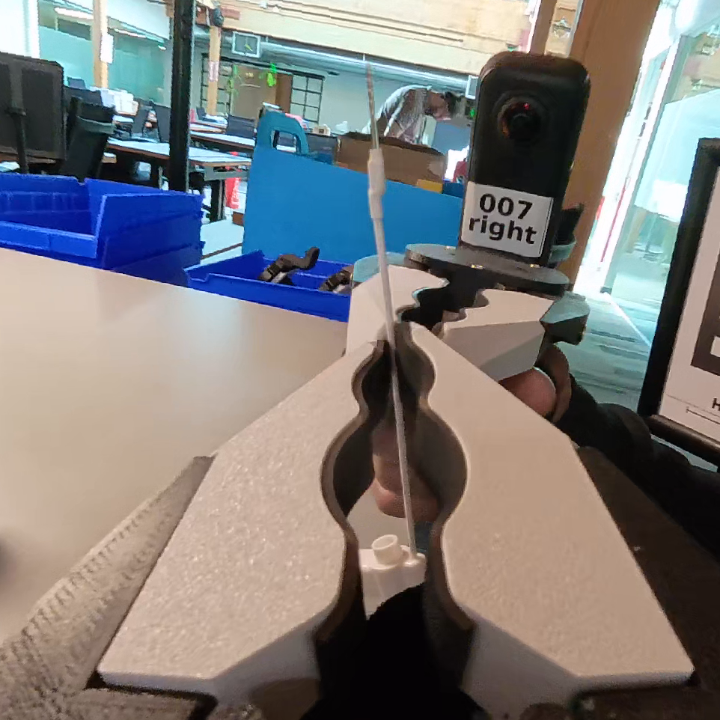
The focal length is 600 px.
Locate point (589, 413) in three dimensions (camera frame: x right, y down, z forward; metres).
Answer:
(0.130, 0.032, 0.331)

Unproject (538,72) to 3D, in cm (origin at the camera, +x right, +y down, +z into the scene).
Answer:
(7.0, -11.0, 24.0)

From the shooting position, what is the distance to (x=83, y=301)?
0.605 metres

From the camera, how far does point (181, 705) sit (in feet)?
0.200

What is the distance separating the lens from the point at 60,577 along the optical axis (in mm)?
255

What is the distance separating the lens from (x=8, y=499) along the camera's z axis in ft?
0.990

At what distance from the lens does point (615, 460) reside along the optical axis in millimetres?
328

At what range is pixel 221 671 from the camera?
0.208 feet

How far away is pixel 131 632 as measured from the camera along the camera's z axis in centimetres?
6.8

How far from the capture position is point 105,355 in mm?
491

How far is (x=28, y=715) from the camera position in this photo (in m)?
0.061
